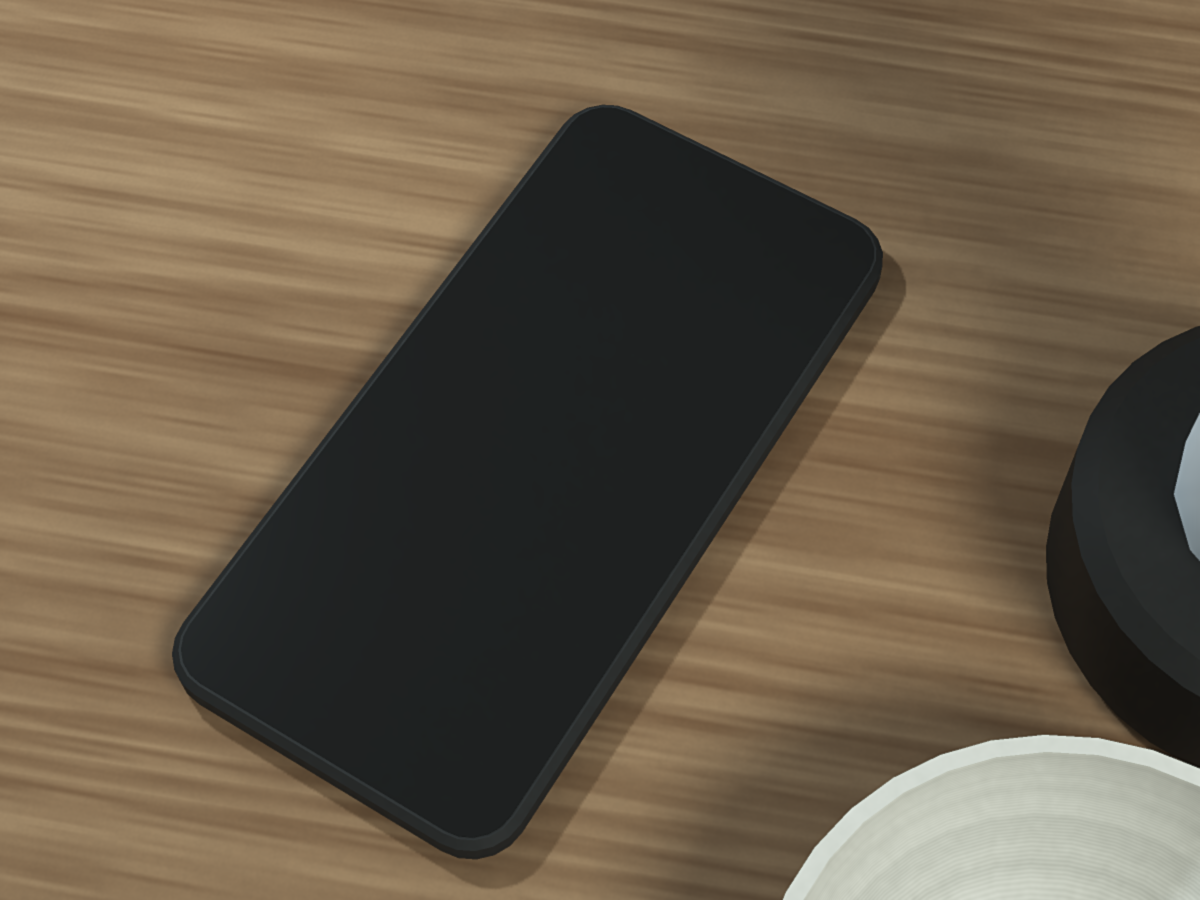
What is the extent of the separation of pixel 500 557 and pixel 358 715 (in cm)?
4.1

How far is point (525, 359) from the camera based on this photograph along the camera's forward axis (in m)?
0.425

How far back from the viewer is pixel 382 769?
385 mm

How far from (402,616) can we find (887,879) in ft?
0.334

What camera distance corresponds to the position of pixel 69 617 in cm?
40.9

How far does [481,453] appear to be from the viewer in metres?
0.415

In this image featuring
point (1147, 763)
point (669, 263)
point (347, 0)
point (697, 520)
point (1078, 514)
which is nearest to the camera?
point (1147, 763)

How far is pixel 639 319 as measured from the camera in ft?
1.407

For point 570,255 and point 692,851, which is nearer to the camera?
point 692,851

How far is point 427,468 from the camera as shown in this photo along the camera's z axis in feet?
1.357

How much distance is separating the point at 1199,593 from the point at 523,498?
0.126m

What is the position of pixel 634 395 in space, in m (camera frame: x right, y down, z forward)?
(0.007, -0.011, 0.421)

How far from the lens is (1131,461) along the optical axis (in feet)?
1.254

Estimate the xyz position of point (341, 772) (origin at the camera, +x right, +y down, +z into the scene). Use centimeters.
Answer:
(-4.7, 5.8, 38.5)

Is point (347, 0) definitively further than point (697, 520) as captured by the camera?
Yes

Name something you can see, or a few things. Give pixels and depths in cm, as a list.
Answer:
- phone [529,479]: 41.2 cm

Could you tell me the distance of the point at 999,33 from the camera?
0.472m

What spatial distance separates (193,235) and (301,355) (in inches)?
1.52
